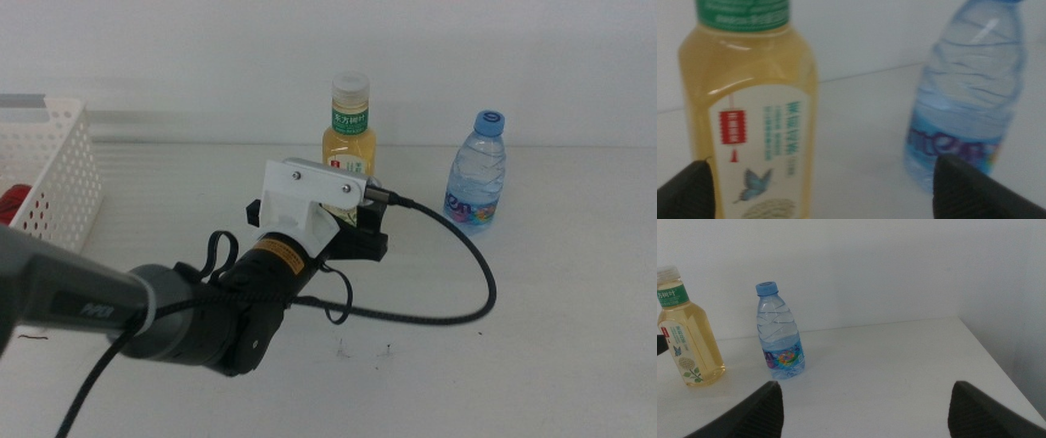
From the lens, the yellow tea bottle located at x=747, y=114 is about sixteen centimetres away.
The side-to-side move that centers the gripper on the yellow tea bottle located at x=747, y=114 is three centimetres to the left.
